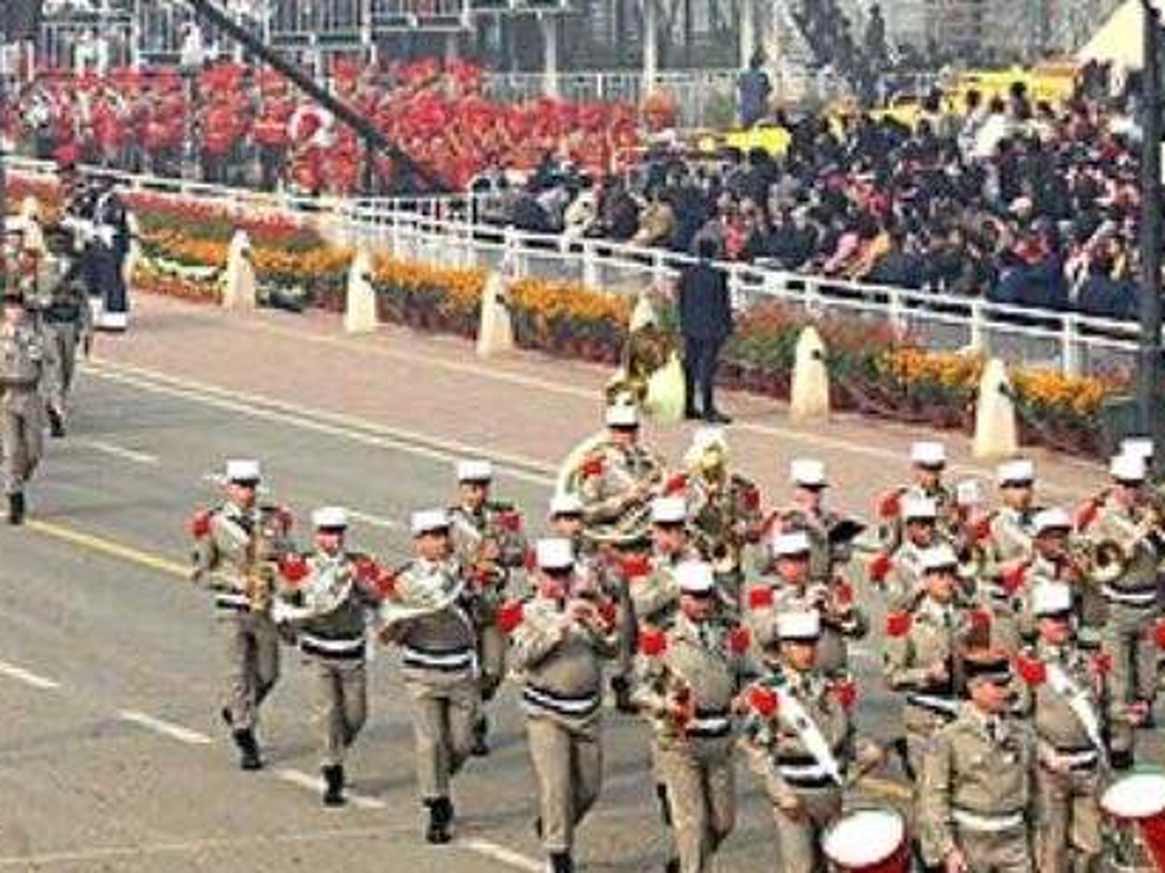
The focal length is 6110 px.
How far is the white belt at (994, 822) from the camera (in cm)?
2573.4
